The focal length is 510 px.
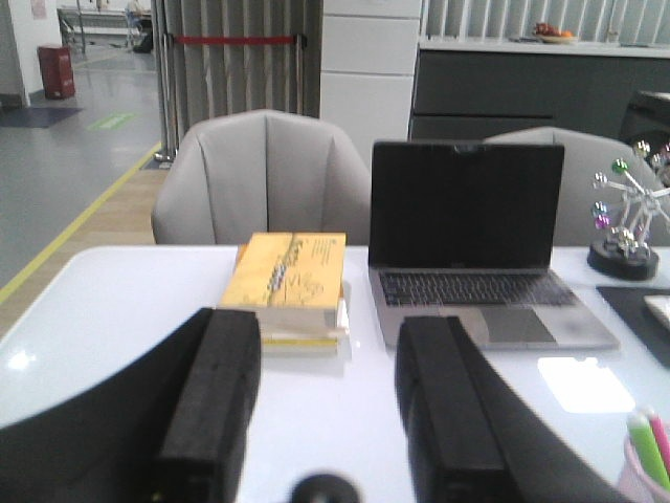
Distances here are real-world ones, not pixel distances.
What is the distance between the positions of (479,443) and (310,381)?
21.14 inches

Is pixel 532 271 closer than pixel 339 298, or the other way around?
pixel 339 298

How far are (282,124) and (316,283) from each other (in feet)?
1.95

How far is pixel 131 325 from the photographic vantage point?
67.7 centimetres

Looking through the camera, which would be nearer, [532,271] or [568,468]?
[568,468]

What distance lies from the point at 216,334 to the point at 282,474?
0.43 m

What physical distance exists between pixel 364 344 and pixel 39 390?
1.224ft

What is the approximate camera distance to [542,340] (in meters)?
0.67

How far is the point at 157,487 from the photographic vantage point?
75 mm

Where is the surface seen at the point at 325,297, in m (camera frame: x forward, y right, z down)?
(0.630, -0.013, 0.085)

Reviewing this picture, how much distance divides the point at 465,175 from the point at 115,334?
547 mm

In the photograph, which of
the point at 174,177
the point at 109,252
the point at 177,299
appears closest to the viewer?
the point at 177,299

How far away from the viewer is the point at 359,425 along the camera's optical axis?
533mm

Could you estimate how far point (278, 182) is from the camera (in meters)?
1.16

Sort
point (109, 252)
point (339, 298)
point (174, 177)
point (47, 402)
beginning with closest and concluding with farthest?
1. point (47, 402)
2. point (339, 298)
3. point (109, 252)
4. point (174, 177)

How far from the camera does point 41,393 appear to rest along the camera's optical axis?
1.837ft

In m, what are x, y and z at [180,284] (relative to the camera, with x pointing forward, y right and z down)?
(0.775, -0.234, 0.085)

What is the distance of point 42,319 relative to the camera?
684 mm

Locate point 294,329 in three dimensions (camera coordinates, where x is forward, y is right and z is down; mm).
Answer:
(625, -50, 123)

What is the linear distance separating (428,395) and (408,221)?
28.87 inches

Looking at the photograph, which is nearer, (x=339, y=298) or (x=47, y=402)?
(x=47, y=402)

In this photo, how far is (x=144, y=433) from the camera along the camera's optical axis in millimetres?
73

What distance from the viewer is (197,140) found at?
1.10 meters
